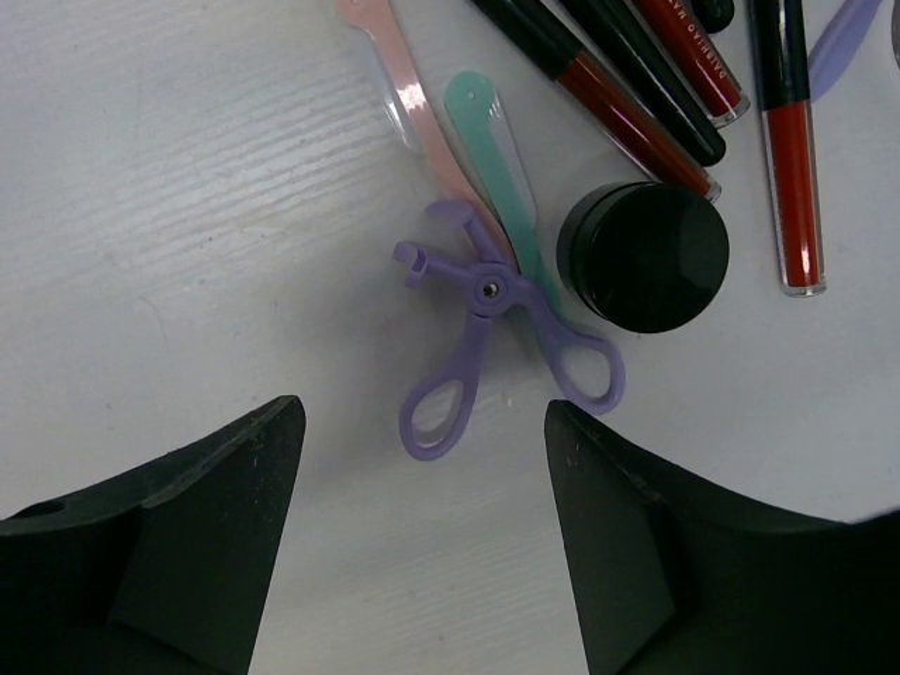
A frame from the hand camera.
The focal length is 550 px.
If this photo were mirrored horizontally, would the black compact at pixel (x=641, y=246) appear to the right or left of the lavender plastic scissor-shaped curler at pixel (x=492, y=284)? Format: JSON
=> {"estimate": "left"}
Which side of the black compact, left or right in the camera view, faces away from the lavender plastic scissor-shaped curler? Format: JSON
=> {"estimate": "right"}
